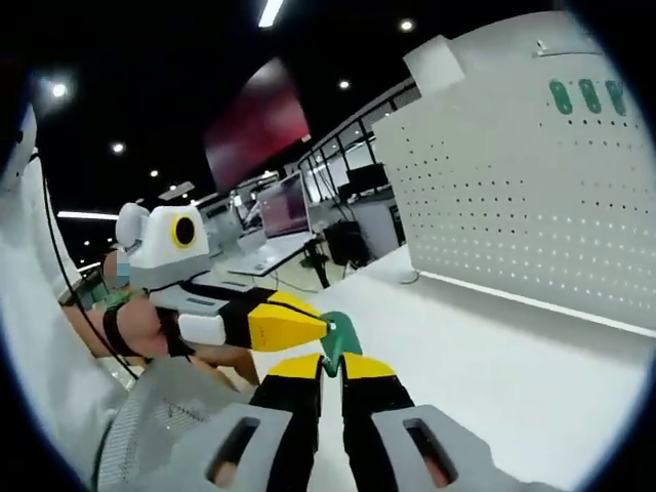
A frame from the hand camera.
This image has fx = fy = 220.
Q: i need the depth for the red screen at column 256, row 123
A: 608 mm
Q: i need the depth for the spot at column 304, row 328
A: 115 mm
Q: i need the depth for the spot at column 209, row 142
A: 780 mm
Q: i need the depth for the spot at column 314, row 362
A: 93 mm
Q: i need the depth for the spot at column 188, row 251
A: 149 mm
